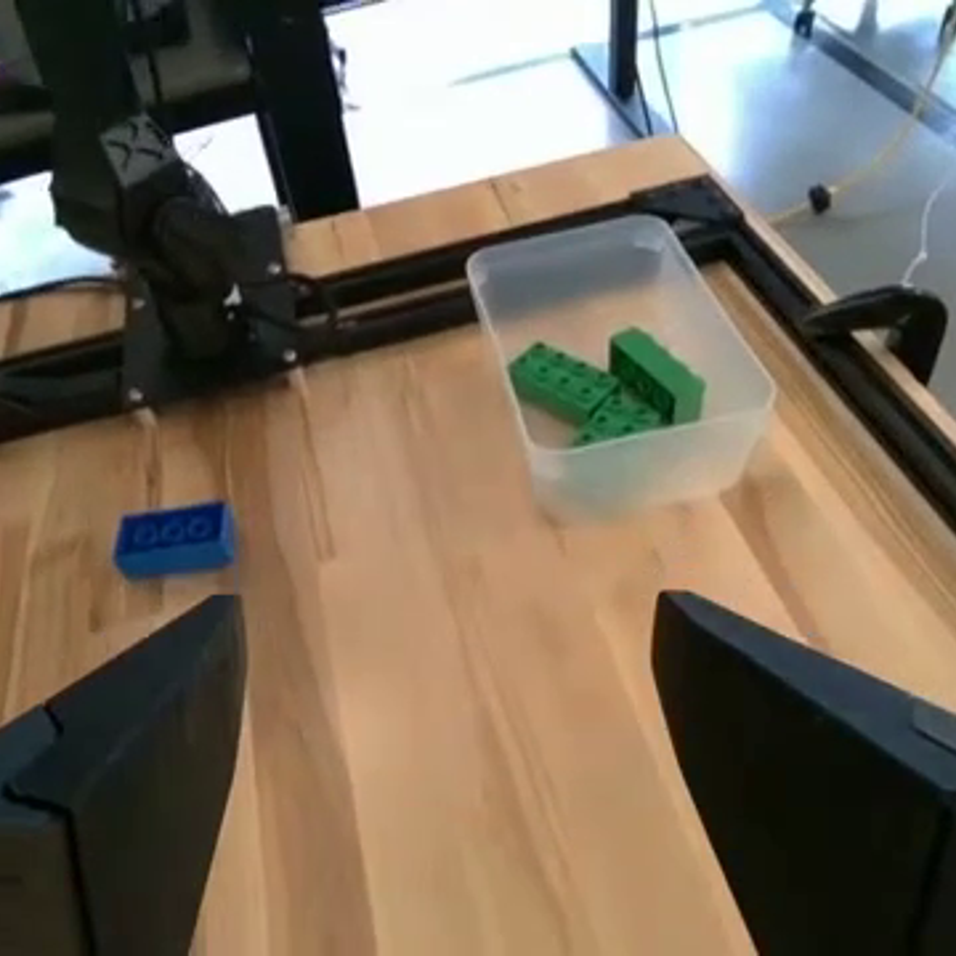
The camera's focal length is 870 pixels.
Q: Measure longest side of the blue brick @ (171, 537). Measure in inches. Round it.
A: Roughly 3 inches.
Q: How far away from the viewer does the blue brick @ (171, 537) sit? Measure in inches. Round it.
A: Depth: 19 inches.
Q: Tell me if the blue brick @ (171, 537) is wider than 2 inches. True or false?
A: false
